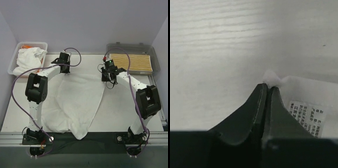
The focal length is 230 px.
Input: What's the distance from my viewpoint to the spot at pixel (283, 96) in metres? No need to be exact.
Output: The camera is separated from the spot at pixel (283, 96) by 0.18 metres.
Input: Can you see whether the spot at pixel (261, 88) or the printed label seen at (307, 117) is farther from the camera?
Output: Looking at the spot at pixel (261, 88) and the printed label seen at (307, 117), the one further back is the printed label seen at (307, 117).
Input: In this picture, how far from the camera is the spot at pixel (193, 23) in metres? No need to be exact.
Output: The spot at pixel (193, 23) sits 0.17 metres from the camera.
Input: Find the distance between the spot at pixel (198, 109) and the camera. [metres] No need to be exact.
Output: The spot at pixel (198, 109) lies at roughly 0.19 metres from the camera.
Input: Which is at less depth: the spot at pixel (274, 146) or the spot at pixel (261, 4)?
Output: Measured from the camera, the closer of the spot at pixel (274, 146) and the spot at pixel (261, 4) is the spot at pixel (274, 146).
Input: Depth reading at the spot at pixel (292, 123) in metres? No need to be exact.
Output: The spot at pixel (292, 123) has a depth from the camera of 0.09 metres.
